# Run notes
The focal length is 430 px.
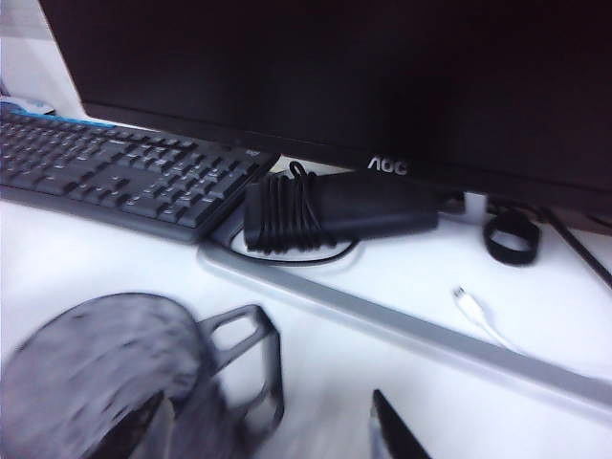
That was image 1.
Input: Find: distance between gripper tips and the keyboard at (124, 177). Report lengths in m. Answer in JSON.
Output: {"result_m": 0.358}
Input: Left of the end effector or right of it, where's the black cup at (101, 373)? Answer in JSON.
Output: {"result": "left"}
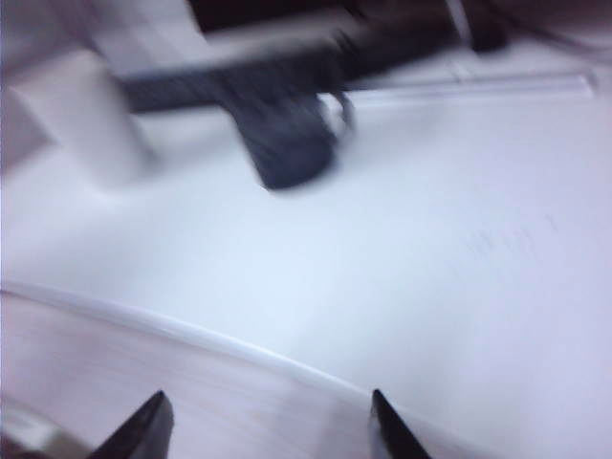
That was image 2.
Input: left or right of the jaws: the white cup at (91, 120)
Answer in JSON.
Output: {"result": "left"}
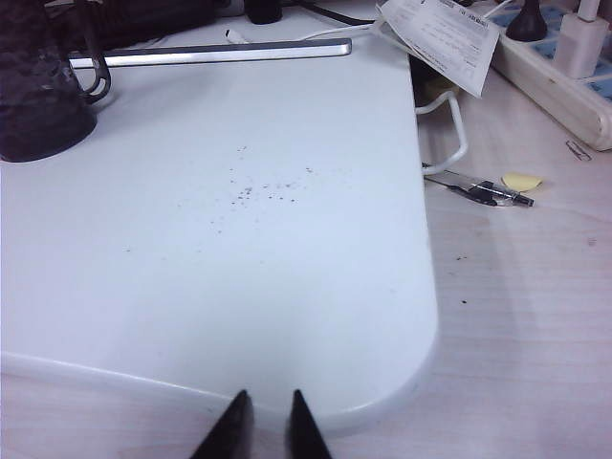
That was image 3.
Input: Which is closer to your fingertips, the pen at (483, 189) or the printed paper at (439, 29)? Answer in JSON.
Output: {"result": "pen"}
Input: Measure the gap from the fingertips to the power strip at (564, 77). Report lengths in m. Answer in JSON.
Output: {"result_m": 0.367}
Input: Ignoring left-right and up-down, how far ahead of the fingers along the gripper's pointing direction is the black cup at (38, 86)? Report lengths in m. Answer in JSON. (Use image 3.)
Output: {"result_m": 0.222}
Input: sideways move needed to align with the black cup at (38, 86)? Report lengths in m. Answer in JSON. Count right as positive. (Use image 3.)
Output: {"right_m": -0.172}
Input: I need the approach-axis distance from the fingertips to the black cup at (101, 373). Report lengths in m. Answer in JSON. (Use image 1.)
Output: {"result_m": 0.040}
